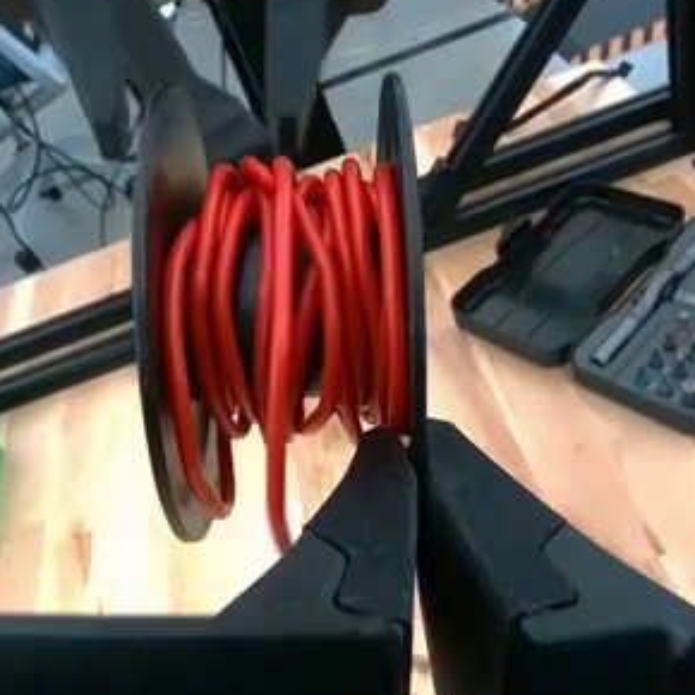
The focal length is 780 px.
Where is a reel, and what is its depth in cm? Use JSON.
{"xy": [188, 439], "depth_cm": 10.9}
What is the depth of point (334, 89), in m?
2.632
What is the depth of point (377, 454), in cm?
9.3
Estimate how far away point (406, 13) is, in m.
2.901
